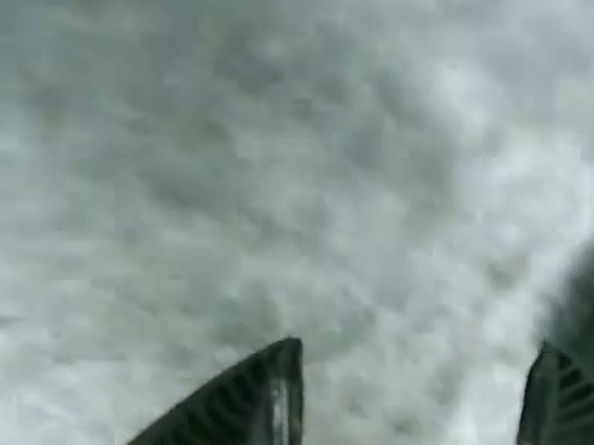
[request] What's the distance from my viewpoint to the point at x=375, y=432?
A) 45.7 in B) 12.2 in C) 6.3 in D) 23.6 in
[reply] C
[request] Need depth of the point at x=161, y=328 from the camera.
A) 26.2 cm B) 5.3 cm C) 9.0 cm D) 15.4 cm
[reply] D
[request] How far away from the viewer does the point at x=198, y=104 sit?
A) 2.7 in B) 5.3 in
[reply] B
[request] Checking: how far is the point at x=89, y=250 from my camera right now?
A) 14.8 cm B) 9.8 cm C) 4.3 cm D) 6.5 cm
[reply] A
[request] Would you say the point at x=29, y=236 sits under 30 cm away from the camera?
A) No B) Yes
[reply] B
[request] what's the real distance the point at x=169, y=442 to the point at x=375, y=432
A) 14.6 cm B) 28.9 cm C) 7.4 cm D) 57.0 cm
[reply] C
